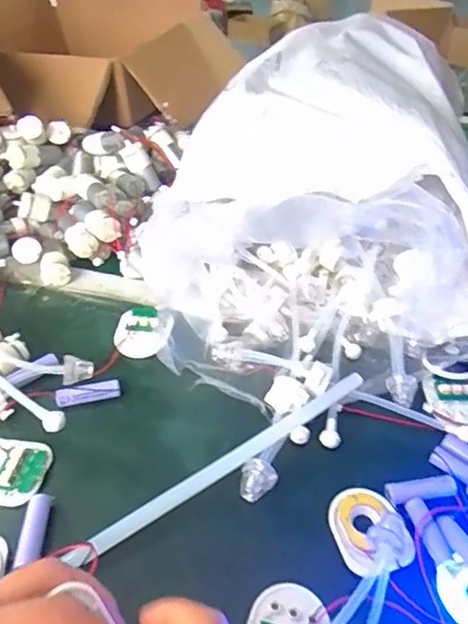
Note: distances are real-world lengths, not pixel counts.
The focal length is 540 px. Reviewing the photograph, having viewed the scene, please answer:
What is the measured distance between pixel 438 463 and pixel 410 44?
48.4 cm

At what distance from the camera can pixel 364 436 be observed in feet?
1.467

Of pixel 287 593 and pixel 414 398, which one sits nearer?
pixel 287 593

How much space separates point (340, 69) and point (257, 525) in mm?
458

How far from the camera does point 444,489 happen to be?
0.401 m

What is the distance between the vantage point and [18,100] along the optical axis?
835mm

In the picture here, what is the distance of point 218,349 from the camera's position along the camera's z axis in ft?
1.511

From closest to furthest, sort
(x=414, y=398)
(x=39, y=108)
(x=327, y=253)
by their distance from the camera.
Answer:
1. (x=414, y=398)
2. (x=327, y=253)
3. (x=39, y=108)

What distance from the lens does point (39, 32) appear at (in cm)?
104.4

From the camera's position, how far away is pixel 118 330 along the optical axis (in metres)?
0.511

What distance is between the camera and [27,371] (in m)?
0.466

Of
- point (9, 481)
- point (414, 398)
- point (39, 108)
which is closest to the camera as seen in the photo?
point (9, 481)

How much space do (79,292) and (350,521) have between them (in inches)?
13.57

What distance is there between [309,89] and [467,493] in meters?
0.403

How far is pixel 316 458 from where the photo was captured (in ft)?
1.433

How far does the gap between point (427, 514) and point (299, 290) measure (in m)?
0.212

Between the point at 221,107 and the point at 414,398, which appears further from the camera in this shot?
the point at 221,107

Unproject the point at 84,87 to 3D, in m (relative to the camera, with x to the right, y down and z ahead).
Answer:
(-0.225, -0.339, 0.805)

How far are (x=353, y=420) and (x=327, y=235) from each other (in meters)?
0.165

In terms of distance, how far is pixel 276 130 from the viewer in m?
0.532

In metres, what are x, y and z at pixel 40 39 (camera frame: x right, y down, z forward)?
(-0.384, -0.542, 1.055)

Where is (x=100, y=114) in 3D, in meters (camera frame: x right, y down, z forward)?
(-0.207, -0.305, 0.824)

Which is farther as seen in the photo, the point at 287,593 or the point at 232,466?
the point at 232,466
